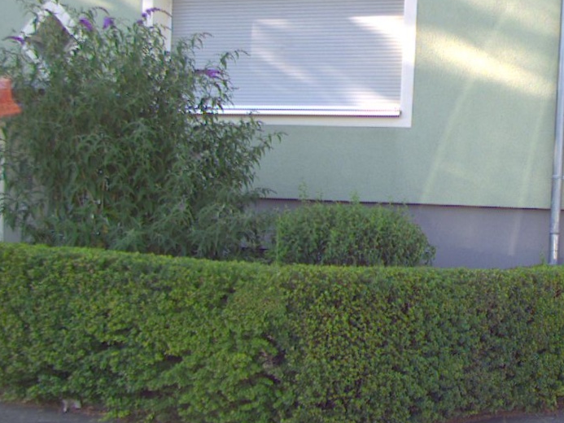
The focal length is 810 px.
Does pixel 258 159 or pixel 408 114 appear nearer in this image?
pixel 408 114

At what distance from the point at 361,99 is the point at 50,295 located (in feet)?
14.6

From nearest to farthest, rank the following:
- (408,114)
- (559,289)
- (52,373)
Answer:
1. (52,373)
2. (559,289)
3. (408,114)

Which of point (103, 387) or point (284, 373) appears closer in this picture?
point (284, 373)

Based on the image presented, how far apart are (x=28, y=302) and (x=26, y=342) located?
0.95 ft

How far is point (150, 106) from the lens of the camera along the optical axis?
690 cm

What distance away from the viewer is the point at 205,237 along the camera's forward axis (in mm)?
6162

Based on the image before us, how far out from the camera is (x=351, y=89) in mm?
8872

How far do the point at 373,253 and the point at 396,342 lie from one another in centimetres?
132

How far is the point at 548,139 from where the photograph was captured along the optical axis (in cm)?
767

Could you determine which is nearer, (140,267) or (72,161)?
(140,267)

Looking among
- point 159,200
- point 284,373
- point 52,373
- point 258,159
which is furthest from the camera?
point 258,159

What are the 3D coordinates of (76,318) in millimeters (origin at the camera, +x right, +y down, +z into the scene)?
(-1297, 671, 5409)

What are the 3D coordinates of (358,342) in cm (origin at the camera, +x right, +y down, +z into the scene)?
(46, 76, 479)

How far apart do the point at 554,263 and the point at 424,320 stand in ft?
5.59

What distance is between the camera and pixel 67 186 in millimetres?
6676

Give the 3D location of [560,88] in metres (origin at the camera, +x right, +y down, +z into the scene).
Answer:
(2.67, -1.15, 7.55)

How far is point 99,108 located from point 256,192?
9.11ft

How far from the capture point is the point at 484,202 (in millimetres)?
7947

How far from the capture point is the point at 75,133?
6370mm

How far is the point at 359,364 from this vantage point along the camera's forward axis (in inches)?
187

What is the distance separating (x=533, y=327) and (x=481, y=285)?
0.66 meters

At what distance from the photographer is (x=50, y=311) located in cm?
546
